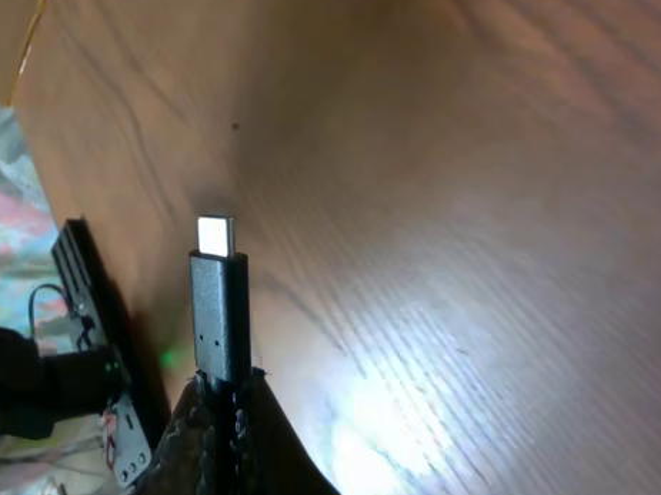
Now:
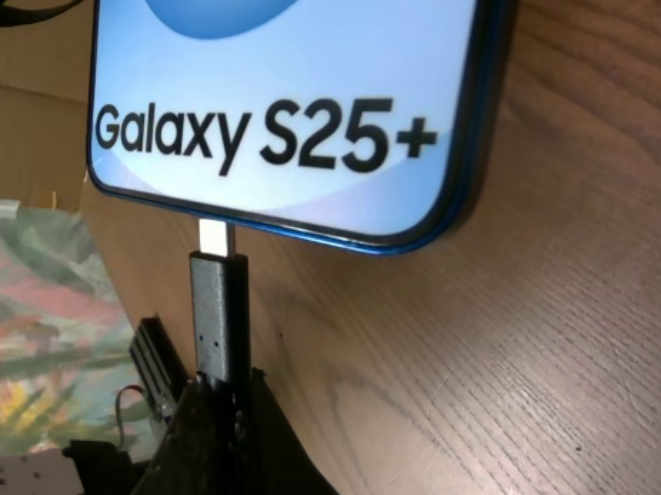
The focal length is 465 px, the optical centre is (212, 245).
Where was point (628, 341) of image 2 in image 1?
[524, 254]
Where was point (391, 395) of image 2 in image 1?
[303, 299]
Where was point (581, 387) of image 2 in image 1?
[476, 295]
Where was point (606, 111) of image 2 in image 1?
[552, 27]
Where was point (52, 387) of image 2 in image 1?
out of view
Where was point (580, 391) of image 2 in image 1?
[474, 299]
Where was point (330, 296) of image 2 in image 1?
[259, 202]
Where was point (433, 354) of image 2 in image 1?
[348, 262]
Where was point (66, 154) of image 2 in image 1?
[0, 37]
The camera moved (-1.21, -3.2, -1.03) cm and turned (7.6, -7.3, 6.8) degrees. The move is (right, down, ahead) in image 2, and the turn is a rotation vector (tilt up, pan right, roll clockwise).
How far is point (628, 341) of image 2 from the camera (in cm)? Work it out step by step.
Same point in image 1: (524, 254)
Lens distortion: small
With the camera's turn undone = (524, 254) rotated by (-7.6, 7.3, -6.8) degrees = (623, 275)
Shift in y = 275 - 341 = -66 px
Pixels from centre = 275 - 245 = 30 px
Depth = (focal length * move down - pixels from centre * move ahead) / shift = (465 * (-3.2) - 30 * (-1.03)) / (-66) = (-1488 - (-30.9)) / (-66) = -1457.1 / (-66) = 22.1 cm
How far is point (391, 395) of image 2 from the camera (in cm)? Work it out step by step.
Same point in image 1: (303, 299)
Lens distortion: small
With the camera's turn undone = (303, 299) rotated by (-7.6, 7.3, -6.8) degrees = (379, 350)
Shift in y = 350 - 395 = -45 px
Pixels from centre = 350 - 245 = 105 px
Depth = (focal length * move down - pixels from centre * move ahead) / shift = (465 * (-3.2) - 105 * (-1.03)) / (-45) = (-1488 - (-108.15)) / (-45) = -1379.85 / (-45) = 30.7 cm
